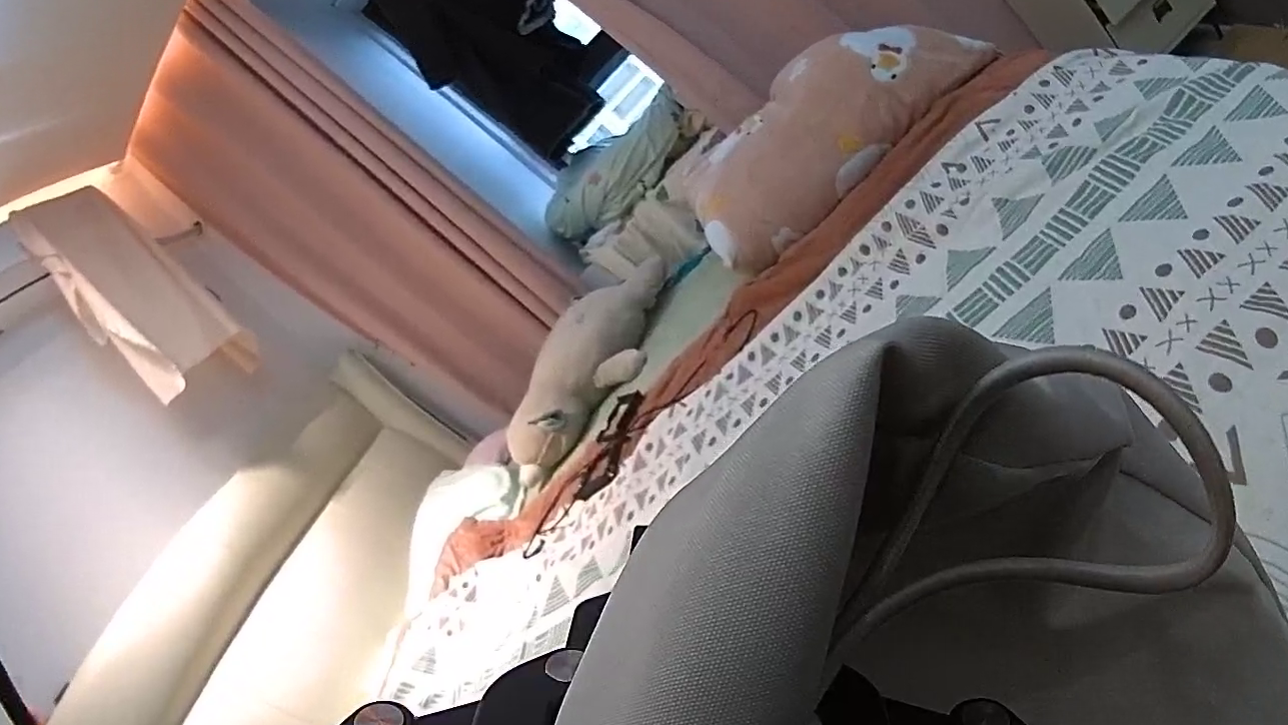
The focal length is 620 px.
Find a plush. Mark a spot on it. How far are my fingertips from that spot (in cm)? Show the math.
Where the fingertips would meet: pixel (680, 558), depth ≈ 12.9 cm
Plush: pixel (589, 354), depth ≈ 147.6 cm
Ahead = object depth − fingertip depth = 147.6 − 12.9 = 134.7 cm
Right of the fingertips ≈ -20.6 cm
Down from the fingertips ≈ -11.5 cm
Total distance = √(ahead² + right² + down²) = √(134.7² + (-20.6)² + (-11.5)²) = 136.8 cm
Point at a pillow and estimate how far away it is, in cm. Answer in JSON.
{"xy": [845, 101], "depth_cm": 97.5}
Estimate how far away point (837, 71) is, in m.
0.985
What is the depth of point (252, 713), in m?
0.938
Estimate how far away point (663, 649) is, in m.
0.062
